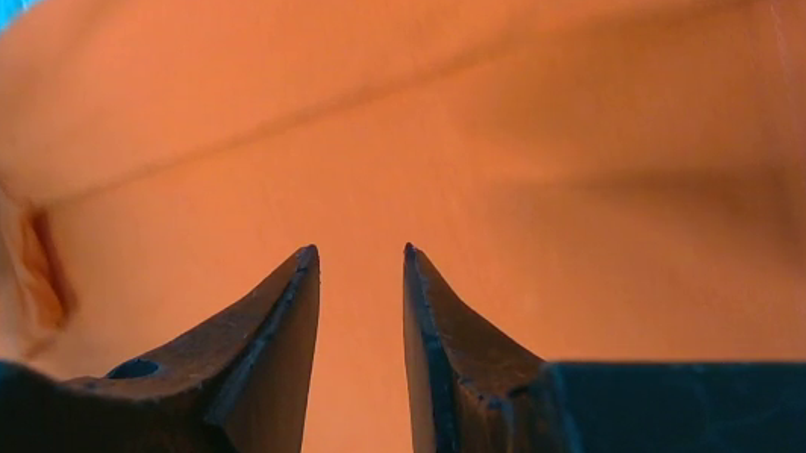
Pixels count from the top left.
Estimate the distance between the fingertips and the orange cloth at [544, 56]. The orange cloth at [544, 56] lies roughly 7.6 cm from the fingertips.
